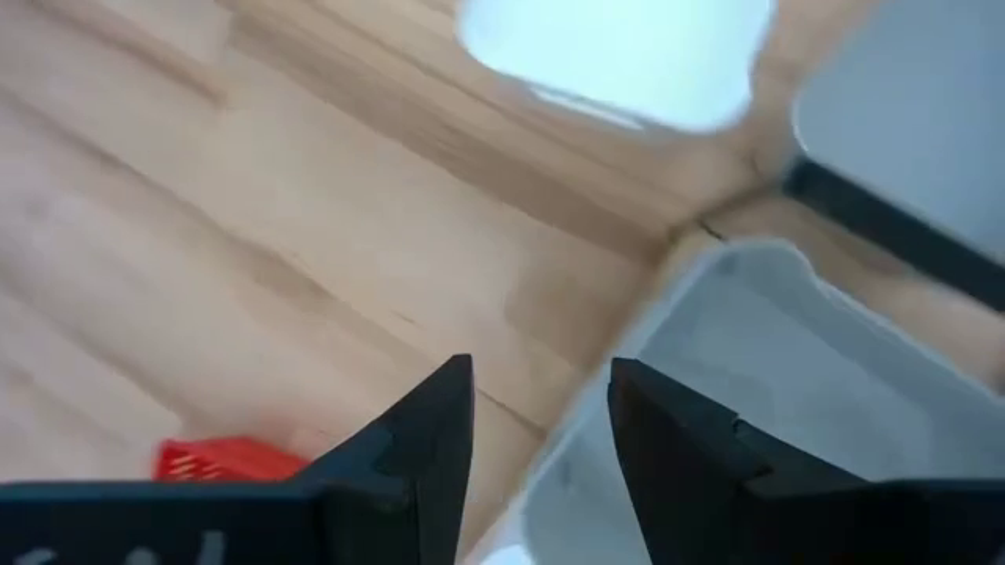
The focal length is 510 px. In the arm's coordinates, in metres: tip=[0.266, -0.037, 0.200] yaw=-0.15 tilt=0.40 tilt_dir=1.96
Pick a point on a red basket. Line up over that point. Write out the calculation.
Red basket: at (228, 457)
Going straight down, the gripper lands at: (590, 311)
Gap right in the picture ≈ -0.222 m
Gap up in the picture ≈ -0.094 m
Picture right, in the arm's axes = (cos(yaw), sin(yaw)) = (cos(-0.15), sin(-0.15)) = (0.989, -0.149)
Picture up, in the arm's axes = (-sin(yaw), cos(yaw)) = (0.149, 0.989)
Move = gap right × picture right + gap up × picture up = -0.222 × (0.989, -0.149) + (-0.094) × (0.149, 0.989) = (-0.234, -0.060) m
Target = tip + move = (0.266, -0.037) + (-0.234, -0.060) = (0.032, -0.097) m
Length of the move = √((-0.234)² + (-0.060)²) = 0.242 m
Lined up before moving (within 0.02 m)? 0.242 ≥ 0.02, so no
